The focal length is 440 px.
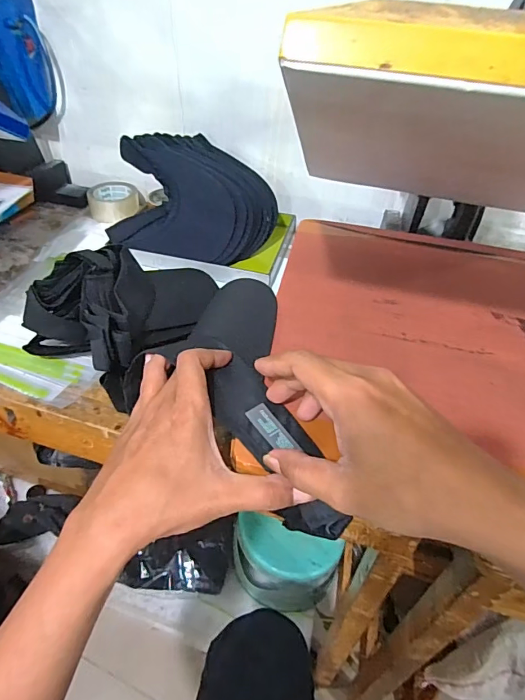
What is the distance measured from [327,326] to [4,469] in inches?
44.31

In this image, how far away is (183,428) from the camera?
326mm

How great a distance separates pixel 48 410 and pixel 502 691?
968 millimetres

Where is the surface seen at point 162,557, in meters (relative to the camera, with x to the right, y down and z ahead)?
(-0.230, 0.467, 1.014)

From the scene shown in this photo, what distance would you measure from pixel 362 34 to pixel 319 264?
32.5 centimetres

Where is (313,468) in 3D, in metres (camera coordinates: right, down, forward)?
(0.031, 0.073, 0.283)

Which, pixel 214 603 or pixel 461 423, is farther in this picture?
pixel 214 603

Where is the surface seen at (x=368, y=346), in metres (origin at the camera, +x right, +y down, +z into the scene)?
(0.098, -0.005, 0.421)

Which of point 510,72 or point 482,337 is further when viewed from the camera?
point 482,337

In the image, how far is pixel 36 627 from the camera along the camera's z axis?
0.893 feet

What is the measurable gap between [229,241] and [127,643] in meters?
0.872

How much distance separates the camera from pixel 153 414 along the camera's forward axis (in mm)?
340

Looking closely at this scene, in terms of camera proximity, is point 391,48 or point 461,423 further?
point 461,423

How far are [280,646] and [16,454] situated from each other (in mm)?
922

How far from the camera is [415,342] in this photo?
1.411 feet

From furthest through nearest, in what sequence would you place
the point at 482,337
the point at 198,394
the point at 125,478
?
the point at 482,337
the point at 198,394
the point at 125,478

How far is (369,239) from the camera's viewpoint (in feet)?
1.803

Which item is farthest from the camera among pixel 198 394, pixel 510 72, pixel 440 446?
pixel 198 394

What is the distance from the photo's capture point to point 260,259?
755 mm

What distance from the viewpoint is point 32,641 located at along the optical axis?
270 mm

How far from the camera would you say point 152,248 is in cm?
71.7

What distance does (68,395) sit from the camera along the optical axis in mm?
534

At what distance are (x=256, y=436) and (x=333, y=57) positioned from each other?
0.816 feet
